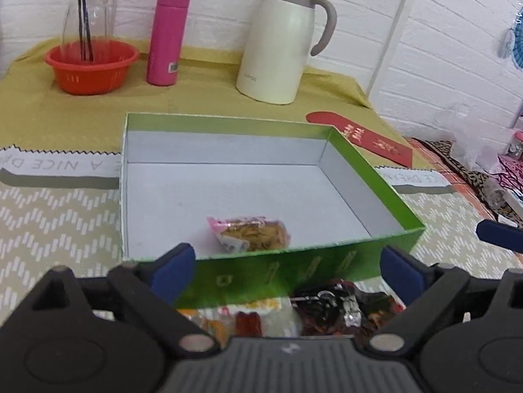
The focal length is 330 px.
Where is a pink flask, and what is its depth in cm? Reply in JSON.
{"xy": [167, 34], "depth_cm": 52.7}
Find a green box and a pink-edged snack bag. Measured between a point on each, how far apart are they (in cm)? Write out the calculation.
Green box: pixel (305, 265), depth ≈ 25.1 cm
Pink-edged snack bag: pixel (249, 232), depth ≈ 26.3 cm
Offset across the image ≈ 5.2 cm
Depth offset = 26.3 - 25.1 = 1.2 cm
Total distance = √(offset across the image² + depth offset²) = √(5.2² + 1.2²) = 5.3 cm
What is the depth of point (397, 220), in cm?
33.9
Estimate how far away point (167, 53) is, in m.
0.55
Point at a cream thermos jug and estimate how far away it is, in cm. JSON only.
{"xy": [286, 40], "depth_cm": 58.7}
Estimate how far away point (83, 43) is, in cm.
43.8
